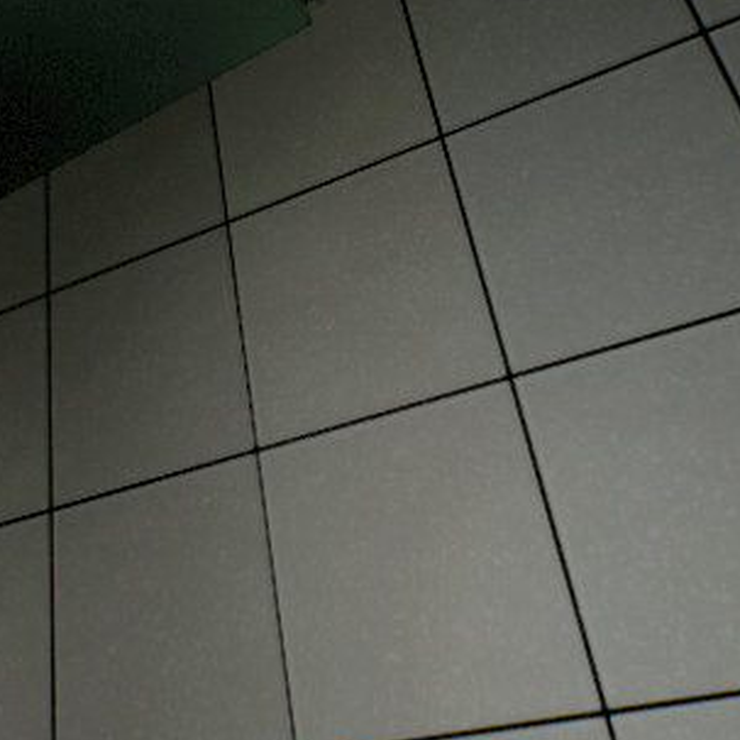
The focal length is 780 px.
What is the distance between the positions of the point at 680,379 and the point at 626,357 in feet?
0.28

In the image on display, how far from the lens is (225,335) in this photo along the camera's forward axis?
1601 mm

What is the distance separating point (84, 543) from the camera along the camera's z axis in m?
1.62

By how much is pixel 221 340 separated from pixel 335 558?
0.49 m

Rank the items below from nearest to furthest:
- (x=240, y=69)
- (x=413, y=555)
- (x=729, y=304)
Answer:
1. (x=729, y=304)
2. (x=413, y=555)
3. (x=240, y=69)

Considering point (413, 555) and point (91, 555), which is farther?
point (91, 555)

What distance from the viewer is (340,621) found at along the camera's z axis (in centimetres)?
139

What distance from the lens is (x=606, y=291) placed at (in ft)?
4.35

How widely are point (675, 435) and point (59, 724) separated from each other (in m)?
1.23

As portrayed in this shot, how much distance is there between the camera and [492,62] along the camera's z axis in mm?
1498

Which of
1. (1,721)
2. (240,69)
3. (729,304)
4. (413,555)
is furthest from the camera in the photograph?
(240,69)

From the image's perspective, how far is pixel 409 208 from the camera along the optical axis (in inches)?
59.1

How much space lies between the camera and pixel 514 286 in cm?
139

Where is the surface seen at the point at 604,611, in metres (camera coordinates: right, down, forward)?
(0.34, 0.34, 1.24)

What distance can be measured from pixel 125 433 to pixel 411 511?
64 centimetres

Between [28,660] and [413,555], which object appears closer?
[413,555]

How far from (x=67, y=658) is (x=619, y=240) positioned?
1291mm

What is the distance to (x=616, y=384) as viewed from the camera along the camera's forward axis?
1293 millimetres

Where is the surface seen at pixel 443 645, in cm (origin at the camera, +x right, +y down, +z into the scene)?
(11, 42, 132)

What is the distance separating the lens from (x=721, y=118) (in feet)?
4.29

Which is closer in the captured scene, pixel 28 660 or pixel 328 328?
pixel 328 328

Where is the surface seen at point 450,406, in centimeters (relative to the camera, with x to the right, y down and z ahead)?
(14, 5, 139)

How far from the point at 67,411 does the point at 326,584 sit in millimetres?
717
